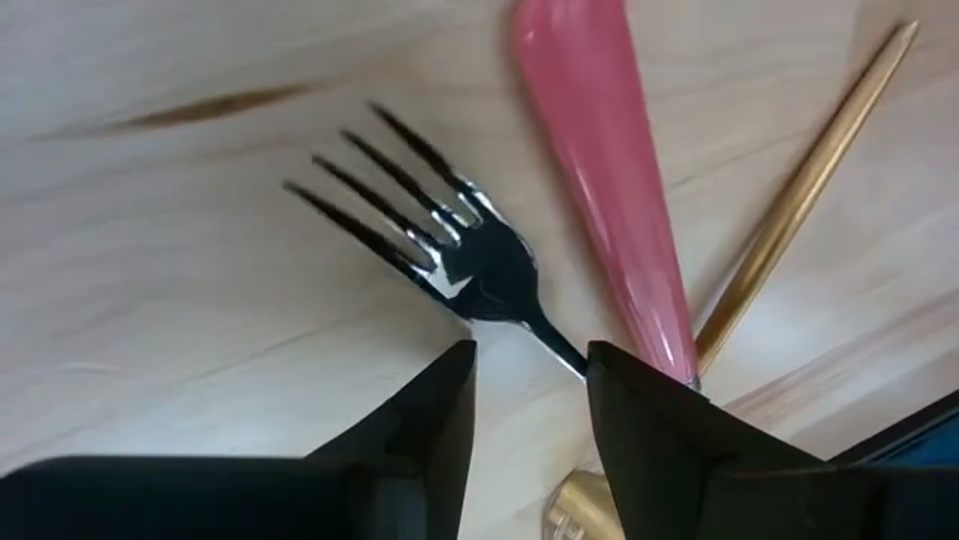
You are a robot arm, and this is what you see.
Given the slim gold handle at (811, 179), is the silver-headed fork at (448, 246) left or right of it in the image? Left
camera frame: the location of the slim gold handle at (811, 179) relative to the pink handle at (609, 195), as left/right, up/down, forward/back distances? Right 49 millimetres, up 6 millimetres, forward 15 millimetres
